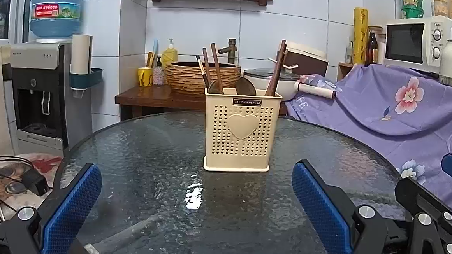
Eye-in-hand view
In this gripper camera view, is the cream perforated utensil holder @ (241, 129) narrow enough to fit between fingers that open to 26 cm? (Y/N)
Y.

Does moving the woven basket @ (183, 79) to where the cream perforated utensil holder @ (241, 129) is mean moving it farther from the camera or closer to the camera?
closer

